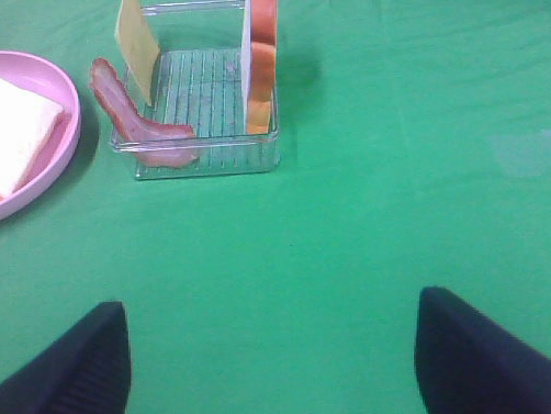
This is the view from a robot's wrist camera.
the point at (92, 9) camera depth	62 centimetres
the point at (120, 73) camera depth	55 centimetres
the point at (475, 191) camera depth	44 centimetres
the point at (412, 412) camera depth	34 centimetres
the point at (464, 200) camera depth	44 centimetres
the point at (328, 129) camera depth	49 centimetres
